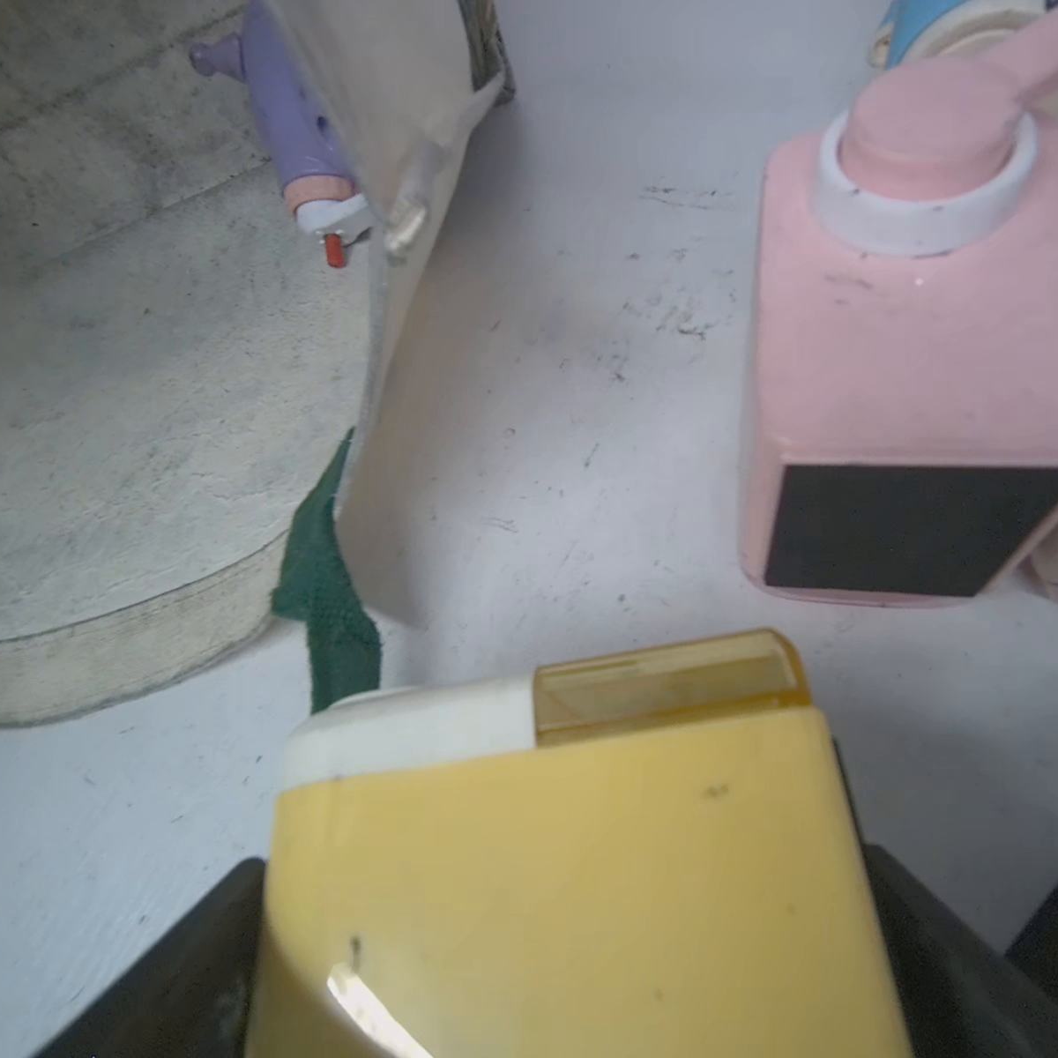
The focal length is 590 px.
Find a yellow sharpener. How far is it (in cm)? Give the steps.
Position in the image: (566, 861)
Edge pixels: (271, 844), (858, 844)
Apparent size = 858 − 271 = 587 px
Physical size ≈ 7.9 cm
Depth = focal length × physical size ÷ apparent size = 590 × 7.9 ÷ 587 = 7.9 cm
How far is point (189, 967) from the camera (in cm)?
8.1
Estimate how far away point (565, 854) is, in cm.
7.7
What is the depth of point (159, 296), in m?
0.257
